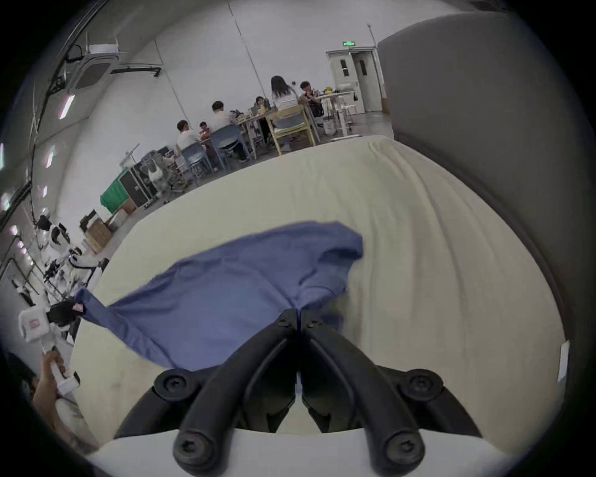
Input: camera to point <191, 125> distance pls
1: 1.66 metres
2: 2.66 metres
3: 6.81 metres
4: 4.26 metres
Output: 4
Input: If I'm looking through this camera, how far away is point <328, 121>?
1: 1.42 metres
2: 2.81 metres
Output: 2
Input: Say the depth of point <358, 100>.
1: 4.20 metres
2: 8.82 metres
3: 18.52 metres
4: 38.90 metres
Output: 1
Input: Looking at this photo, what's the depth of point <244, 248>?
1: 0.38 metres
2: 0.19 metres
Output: 1
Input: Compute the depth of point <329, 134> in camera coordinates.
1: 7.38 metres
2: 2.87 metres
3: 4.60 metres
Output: 2
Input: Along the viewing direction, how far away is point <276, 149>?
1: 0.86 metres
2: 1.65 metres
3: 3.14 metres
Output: 3
